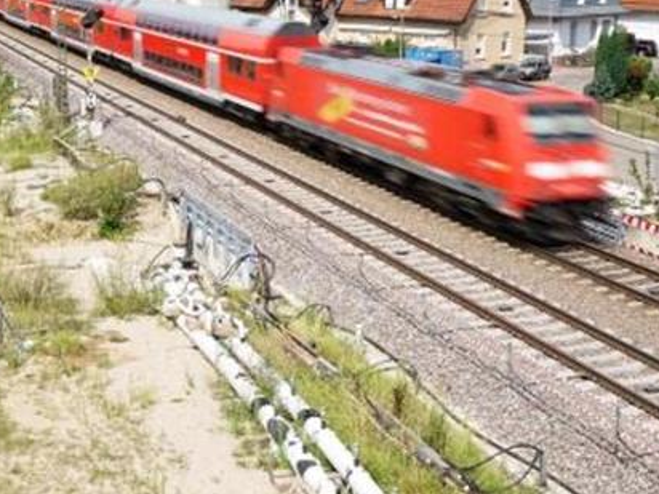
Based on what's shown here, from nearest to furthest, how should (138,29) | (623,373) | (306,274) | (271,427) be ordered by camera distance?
1. (271,427)
2. (623,373)
3. (306,274)
4. (138,29)

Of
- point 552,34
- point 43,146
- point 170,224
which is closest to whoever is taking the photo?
point 170,224

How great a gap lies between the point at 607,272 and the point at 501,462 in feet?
26.3

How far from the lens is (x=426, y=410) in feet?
47.0

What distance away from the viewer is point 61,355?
15413 mm

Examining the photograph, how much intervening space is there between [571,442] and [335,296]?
211 inches

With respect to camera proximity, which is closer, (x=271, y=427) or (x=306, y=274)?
(x=271, y=427)

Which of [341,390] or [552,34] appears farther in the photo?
[552,34]

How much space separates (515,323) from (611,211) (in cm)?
845

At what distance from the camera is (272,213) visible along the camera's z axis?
76.1 feet

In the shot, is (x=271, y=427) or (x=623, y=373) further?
(x=623, y=373)

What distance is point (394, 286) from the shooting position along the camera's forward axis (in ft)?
62.2

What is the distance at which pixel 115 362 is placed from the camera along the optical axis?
15.4 metres

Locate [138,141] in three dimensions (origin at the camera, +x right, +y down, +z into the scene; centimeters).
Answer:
(-524, -288, 3029)

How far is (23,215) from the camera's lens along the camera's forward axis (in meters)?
23.1

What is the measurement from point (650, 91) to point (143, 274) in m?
40.0

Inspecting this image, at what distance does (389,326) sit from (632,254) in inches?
276

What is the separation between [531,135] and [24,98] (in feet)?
78.1

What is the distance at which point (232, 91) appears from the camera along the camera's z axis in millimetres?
32425

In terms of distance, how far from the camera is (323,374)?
15.0m

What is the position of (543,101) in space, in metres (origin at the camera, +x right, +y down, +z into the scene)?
(3.69, -2.61, 20.43)

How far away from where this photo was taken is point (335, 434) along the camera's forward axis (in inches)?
502

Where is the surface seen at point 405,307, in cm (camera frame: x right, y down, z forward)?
(112, 91, 1805)
